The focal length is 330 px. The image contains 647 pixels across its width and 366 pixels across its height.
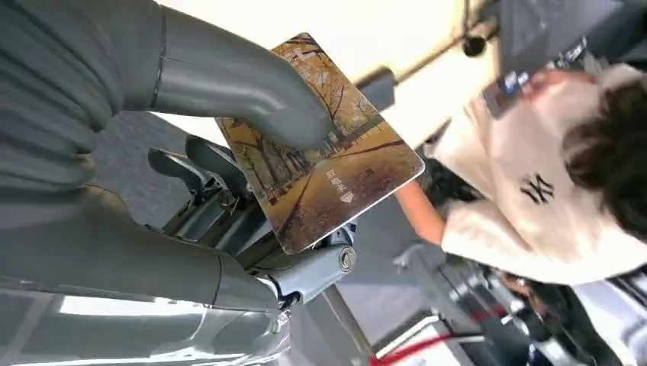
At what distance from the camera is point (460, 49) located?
416 millimetres

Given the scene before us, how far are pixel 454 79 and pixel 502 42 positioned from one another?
7.2 centimetres

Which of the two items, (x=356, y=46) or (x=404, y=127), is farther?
(x=404, y=127)

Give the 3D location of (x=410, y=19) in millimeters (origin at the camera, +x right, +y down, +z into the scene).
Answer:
(92, -176, 347)

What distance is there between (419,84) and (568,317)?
1.830 m

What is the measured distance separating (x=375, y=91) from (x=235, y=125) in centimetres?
27.7

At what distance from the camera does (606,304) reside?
156.5cm

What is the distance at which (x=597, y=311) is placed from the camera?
5.117 feet

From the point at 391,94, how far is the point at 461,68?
128 millimetres

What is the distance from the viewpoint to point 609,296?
5.218ft

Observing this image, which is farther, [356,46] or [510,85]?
[510,85]

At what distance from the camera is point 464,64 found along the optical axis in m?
0.447

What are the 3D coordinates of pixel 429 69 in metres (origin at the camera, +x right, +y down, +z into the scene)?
(0.133, -0.148, 0.418)

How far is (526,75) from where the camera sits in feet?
1.722

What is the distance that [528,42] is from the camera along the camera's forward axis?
45.5 centimetres

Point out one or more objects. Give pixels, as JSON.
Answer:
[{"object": "card", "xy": [323, 149]}]

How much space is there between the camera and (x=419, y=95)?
45.1 centimetres
